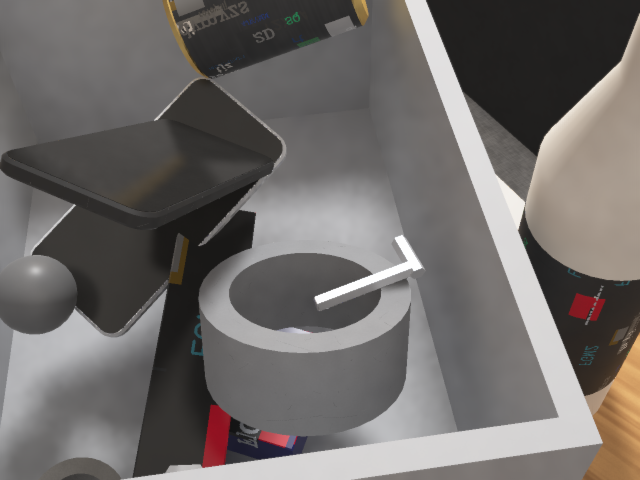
Work out how far the hex key at pixel (376, 279) is from the camera's viewpoint. No need to be exact. -> 384mm
Which one is deeper in the image, the phone at pixel (138, 171) or the ball at pixel (36, 294)? -> The ball
Which of the point at (281, 203) or the point at (325, 304) is the shorter distance from the camera? -> The point at (325, 304)
Which one is deeper in the image, the point at (10, 156) or the point at (135, 399)? -> The point at (135, 399)
As seen in the photo, which lies farther from the camera: the point at (372, 378) or the point at (135, 340)? -> The point at (135, 340)
need distance the hex key at pixel (376, 279) to the phone at pixel (138, 171)
No need to be exact. -> 126mm
